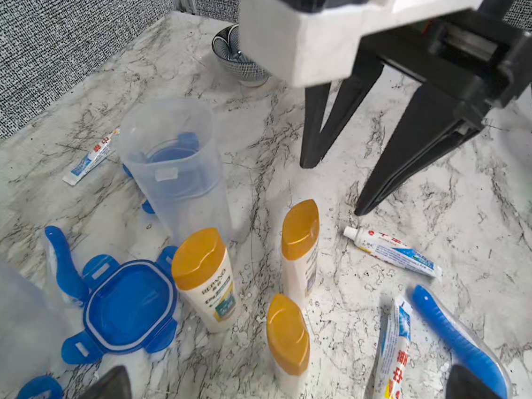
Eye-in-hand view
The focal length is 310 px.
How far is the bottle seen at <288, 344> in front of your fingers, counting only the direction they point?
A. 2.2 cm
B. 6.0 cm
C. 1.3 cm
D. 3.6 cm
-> B.
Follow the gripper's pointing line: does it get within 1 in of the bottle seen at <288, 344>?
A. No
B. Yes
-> A.
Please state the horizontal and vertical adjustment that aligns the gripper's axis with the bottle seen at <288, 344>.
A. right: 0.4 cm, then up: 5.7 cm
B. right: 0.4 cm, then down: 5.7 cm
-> B.
